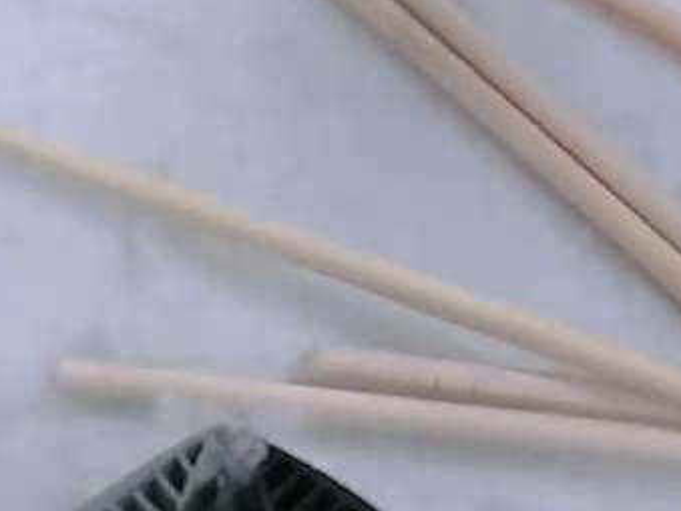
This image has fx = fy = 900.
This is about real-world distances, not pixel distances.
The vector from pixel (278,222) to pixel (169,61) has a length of 35mm.
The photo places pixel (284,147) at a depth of 154mm.
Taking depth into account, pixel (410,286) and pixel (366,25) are 48mm apart.
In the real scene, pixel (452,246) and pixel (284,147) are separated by 33mm, point to point.
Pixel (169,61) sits 158mm from the camera.
